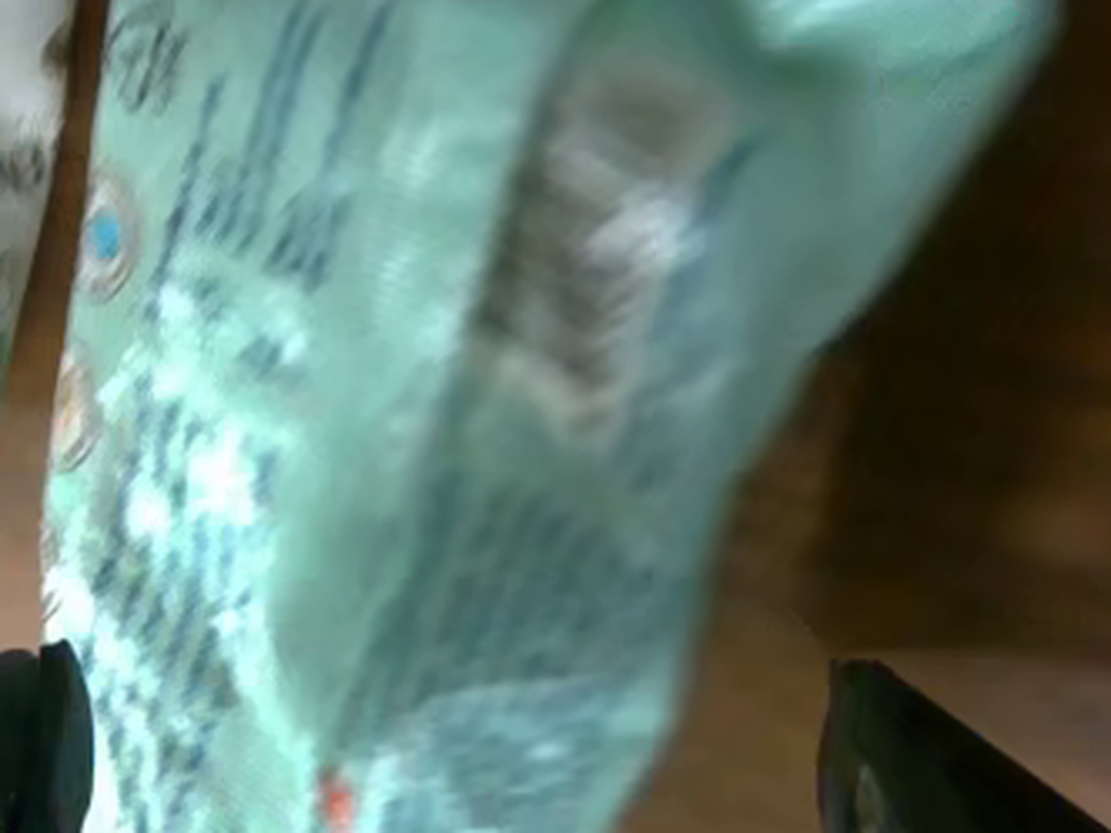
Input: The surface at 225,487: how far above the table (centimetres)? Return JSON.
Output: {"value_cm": 3.2}
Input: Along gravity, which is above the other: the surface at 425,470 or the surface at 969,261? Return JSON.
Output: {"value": "surface at 425,470"}
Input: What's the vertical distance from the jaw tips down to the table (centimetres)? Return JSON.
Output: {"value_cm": 3.2}
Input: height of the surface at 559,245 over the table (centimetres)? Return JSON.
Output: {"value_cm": 2.6}
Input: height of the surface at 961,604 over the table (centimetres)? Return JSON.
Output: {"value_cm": 0.0}
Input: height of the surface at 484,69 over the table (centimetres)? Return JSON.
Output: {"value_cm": 2.4}
